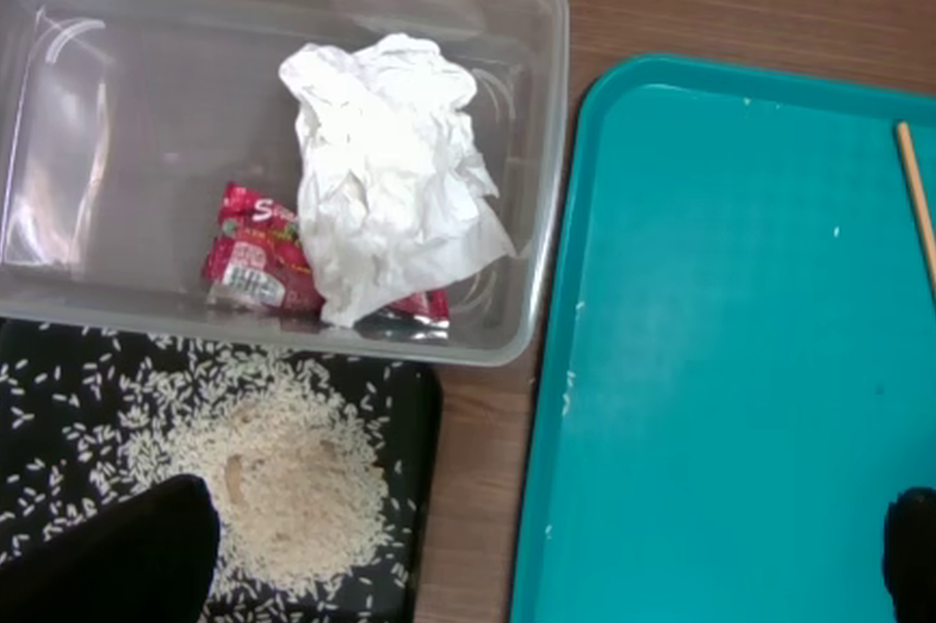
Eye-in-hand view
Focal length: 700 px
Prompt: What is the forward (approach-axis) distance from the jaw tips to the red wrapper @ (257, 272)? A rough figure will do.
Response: Along the gripper's pointing direction, the red wrapper @ (257, 272) lies ahead of the fingertips by 26cm.

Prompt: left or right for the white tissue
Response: The white tissue lies to the gripper's left.

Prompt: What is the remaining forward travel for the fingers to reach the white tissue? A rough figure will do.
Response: For the fingertips to be even with the white tissue, the arm must advance 27cm.

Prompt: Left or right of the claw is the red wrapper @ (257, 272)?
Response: To line up with the red wrapper @ (257, 272), the gripper must shift left.

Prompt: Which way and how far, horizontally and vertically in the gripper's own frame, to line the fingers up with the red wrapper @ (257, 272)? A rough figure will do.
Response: In the end effector's frame, pointing the fingers straight at the red wrapper @ (257, 272) calls for a shift of 16cm left and 10cm down.

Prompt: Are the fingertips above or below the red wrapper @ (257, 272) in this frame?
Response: In the frame, the fingertips are below the red wrapper @ (257, 272).

